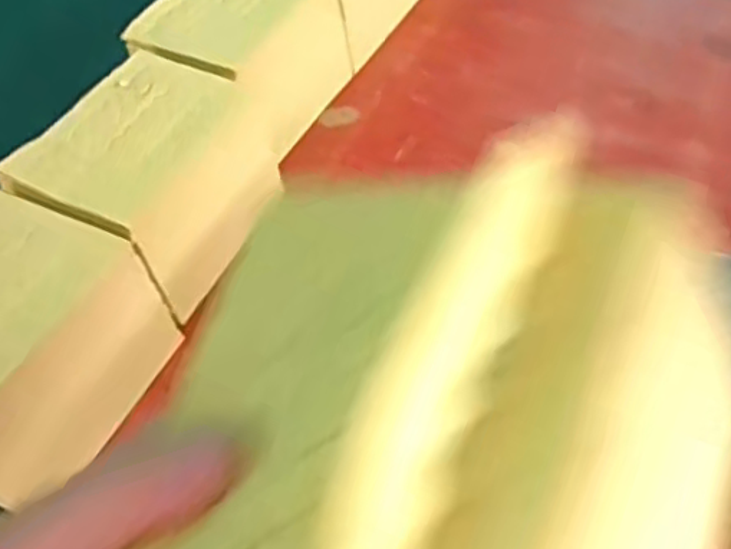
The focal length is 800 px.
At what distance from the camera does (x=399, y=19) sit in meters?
0.887

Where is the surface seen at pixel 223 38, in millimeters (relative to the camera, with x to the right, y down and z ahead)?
(-119, -199, 685)

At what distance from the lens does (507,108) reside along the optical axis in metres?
0.774

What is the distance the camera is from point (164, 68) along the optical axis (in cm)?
65.2

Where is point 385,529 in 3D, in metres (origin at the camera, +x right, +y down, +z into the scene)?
(0.004, 0.046, 0.145)

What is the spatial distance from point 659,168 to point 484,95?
0.613ft

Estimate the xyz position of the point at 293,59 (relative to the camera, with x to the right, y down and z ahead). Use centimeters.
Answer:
(-6.4, -19.5, 73.3)

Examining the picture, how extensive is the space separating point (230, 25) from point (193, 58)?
44mm

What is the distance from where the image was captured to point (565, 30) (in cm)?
85.7

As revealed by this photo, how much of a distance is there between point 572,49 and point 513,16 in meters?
0.086

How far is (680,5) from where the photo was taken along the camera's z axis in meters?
0.875

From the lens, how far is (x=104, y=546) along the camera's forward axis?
0.661 feet

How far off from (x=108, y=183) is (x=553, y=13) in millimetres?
535

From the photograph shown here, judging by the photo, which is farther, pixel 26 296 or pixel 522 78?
pixel 522 78

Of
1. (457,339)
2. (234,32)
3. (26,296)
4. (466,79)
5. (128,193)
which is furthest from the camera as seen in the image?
(466,79)

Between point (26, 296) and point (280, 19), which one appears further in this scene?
point (280, 19)

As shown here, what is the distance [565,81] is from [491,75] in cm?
7.4

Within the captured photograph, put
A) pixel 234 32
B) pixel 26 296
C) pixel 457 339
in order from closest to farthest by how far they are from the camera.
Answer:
1. pixel 457 339
2. pixel 26 296
3. pixel 234 32

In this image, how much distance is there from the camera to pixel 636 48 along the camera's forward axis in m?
0.828

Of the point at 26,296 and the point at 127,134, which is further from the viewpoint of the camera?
the point at 127,134

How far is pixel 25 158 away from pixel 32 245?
0.087 metres

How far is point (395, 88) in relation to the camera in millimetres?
787

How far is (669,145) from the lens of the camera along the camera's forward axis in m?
0.716
